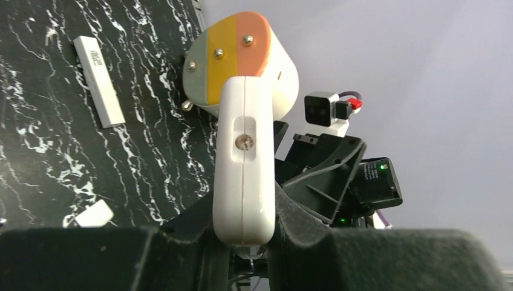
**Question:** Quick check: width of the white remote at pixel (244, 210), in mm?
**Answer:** 19 mm

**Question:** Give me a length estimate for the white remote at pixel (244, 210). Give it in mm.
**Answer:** 57 mm

